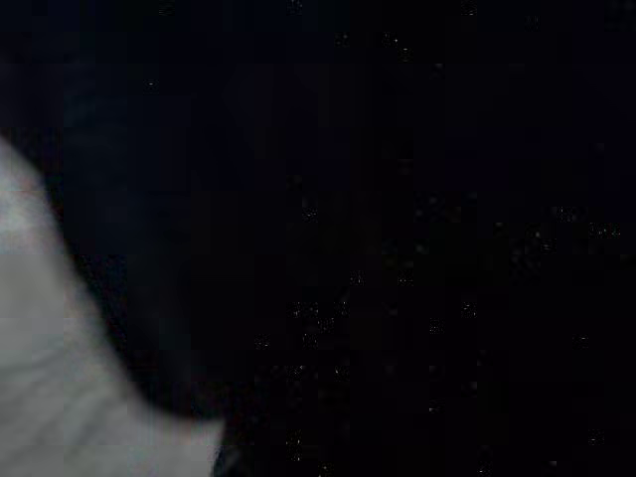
The z-distance from the camera to the point at (57, 419) is 23.8 inches.
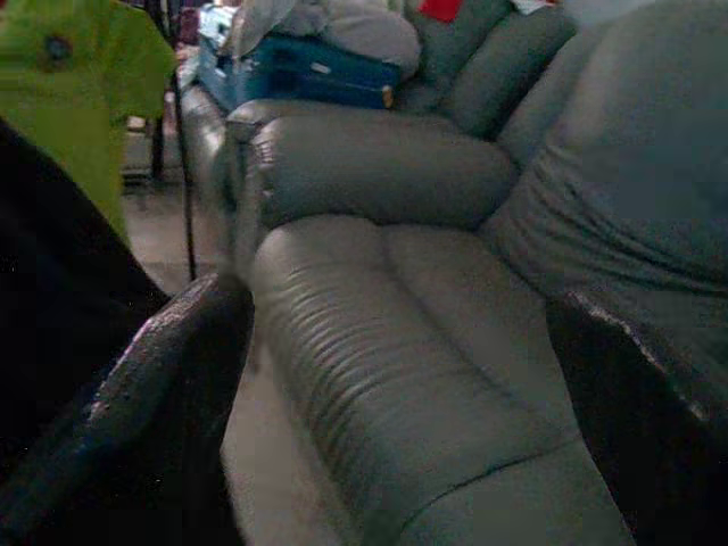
The z-distance from the camera to the point at (212, 369) is 2.9 inches.
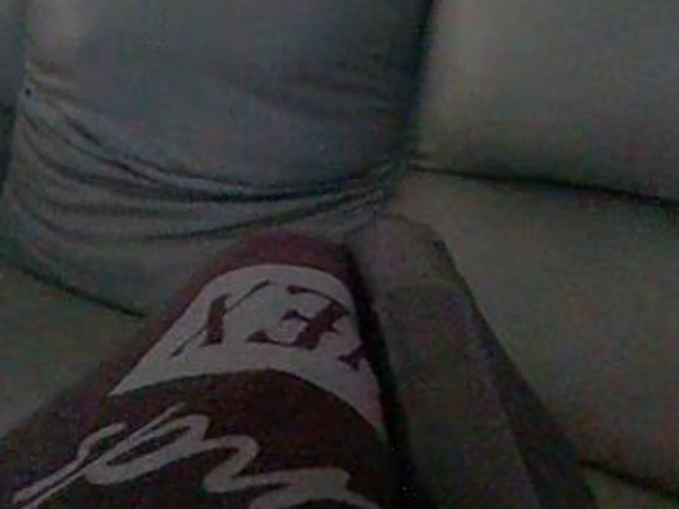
The z-distance from the camera to the point at (443, 29) is 29.4 inches.
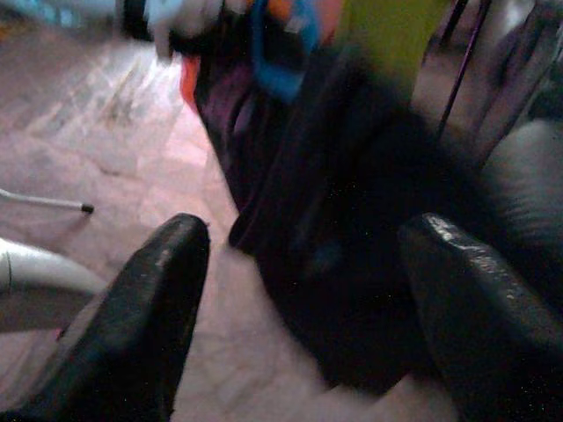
The z-distance from the camera to the point at (238, 405) is 29.8 inches.
